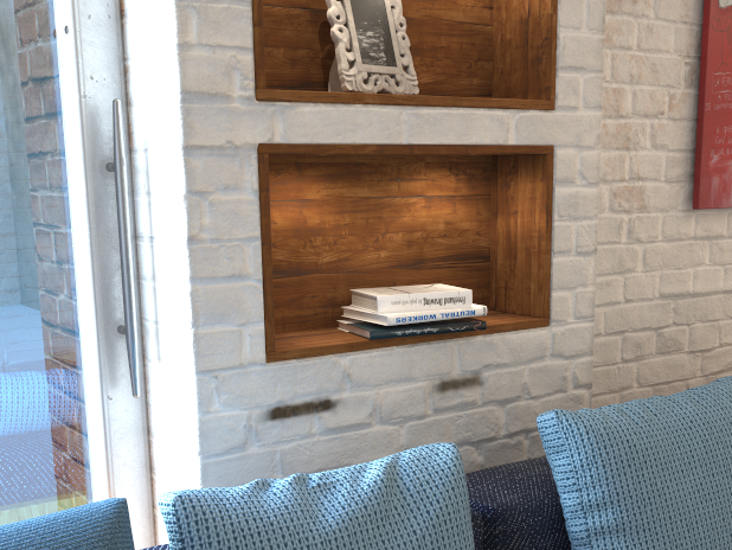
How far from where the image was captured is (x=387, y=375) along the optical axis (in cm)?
196

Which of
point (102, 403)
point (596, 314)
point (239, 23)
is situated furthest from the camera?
point (596, 314)

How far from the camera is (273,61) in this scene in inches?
77.6

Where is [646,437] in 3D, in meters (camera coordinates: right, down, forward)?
(0.50, 0.29, 1.81)

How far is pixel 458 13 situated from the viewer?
2206 mm

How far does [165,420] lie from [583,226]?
0.97 metres

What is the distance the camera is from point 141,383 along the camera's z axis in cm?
190

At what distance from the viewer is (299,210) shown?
2023 mm

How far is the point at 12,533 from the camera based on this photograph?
1273 mm

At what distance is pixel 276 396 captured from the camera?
5.98ft

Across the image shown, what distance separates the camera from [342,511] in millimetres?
1485

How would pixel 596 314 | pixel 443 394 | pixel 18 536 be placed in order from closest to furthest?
pixel 18 536 < pixel 443 394 < pixel 596 314

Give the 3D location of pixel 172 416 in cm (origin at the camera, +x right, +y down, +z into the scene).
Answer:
(-34, 25, 182)

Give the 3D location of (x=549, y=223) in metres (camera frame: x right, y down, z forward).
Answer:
(0.38, -0.10, 2.16)

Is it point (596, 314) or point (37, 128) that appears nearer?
point (37, 128)

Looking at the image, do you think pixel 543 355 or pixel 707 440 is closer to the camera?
pixel 707 440

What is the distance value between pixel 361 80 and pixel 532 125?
38cm

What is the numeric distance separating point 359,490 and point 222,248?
48 cm

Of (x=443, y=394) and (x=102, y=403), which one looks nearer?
(x=102, y=403)

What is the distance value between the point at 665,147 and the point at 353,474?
1425 mm

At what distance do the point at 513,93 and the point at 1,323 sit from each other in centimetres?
112

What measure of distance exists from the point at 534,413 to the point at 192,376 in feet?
2.63

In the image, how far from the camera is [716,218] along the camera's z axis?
2741 mm
